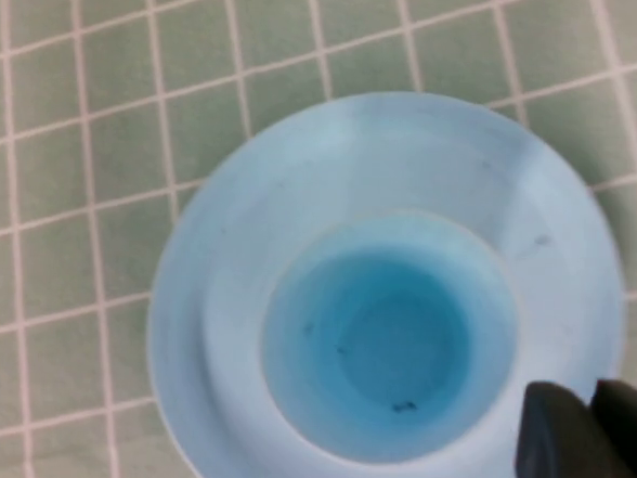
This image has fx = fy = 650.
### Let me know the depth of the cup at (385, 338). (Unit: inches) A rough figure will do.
About 11 in

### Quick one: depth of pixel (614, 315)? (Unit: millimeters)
About 265 mm

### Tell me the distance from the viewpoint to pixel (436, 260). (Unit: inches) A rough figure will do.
About 11 in

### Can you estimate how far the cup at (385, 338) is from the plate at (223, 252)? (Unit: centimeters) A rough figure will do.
About 8 cm

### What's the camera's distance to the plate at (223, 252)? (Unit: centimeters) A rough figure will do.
About 30 cm

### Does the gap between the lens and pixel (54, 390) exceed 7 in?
Yes

